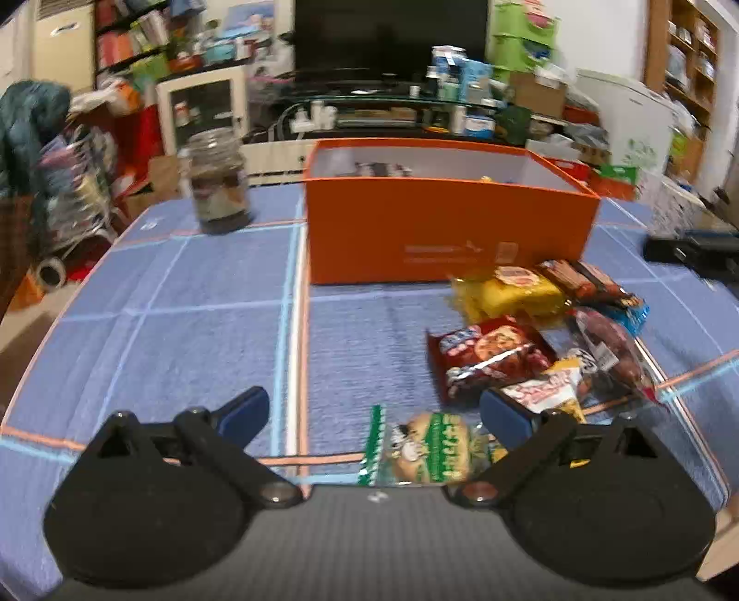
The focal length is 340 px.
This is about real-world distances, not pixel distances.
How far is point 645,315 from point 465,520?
338 millimetres

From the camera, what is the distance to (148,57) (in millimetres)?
1169

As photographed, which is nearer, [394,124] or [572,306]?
[572,306]

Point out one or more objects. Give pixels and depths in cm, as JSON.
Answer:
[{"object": "blue checked bench", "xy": [194, 296], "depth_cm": 30.0}]

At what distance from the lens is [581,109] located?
1395 millimetres

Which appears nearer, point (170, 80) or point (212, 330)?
point (212, 330)

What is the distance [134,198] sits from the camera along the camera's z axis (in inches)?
43.27

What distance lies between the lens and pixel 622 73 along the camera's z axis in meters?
1.548

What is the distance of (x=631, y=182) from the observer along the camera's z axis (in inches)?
54.77

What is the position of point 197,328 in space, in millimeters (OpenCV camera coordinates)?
(-157, 18, 266)

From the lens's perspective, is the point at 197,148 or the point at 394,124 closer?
the point at 197,148

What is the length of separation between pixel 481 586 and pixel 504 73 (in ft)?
6.834

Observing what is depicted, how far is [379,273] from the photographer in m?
0.311

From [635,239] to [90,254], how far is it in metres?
1.698

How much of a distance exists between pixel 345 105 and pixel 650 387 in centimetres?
165.5

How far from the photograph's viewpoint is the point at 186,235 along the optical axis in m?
0.399

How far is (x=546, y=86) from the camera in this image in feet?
4.416

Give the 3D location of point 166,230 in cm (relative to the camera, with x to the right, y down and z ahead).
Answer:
(-30.7, -11.0, 41.4)
